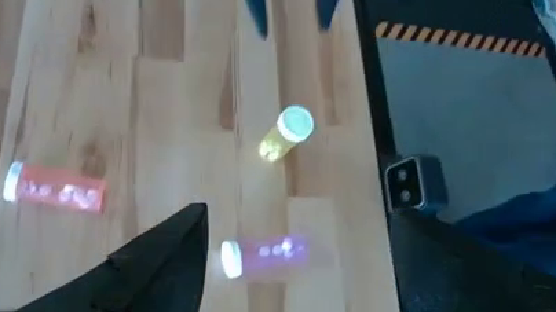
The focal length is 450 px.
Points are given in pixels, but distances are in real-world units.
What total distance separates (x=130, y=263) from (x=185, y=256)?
11 mm

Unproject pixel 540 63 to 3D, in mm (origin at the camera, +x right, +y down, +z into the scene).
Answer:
(1071, -378, 1828)

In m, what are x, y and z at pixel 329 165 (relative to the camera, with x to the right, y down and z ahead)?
(0.046, 0.009, 0.405)

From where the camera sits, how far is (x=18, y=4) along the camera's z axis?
0.357 meters

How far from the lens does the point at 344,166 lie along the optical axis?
41.0 cm

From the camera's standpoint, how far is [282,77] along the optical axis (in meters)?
0.419

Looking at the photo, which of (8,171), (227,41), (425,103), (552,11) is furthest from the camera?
(552,11)

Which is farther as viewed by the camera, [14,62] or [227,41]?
[227,41]

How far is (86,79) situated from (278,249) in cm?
20.8

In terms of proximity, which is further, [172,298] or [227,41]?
[227,41]

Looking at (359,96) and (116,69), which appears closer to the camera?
(116,69)

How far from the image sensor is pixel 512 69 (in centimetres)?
176.1

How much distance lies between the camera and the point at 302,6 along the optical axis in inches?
17.97

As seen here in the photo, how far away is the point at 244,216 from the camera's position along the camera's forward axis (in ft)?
1.193

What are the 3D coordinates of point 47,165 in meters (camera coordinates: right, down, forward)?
(-0.171, 0.007, 0.325)

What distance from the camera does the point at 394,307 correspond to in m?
0.381

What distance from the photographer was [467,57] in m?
1.698

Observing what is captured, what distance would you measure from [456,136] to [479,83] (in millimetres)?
279

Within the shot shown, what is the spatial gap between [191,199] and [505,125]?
5.192 ft

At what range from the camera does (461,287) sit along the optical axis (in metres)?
0.078

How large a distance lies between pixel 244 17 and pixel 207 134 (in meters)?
0.129

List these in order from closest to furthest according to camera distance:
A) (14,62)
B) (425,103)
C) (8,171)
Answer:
(8,171)
(14,62)
(425,103)
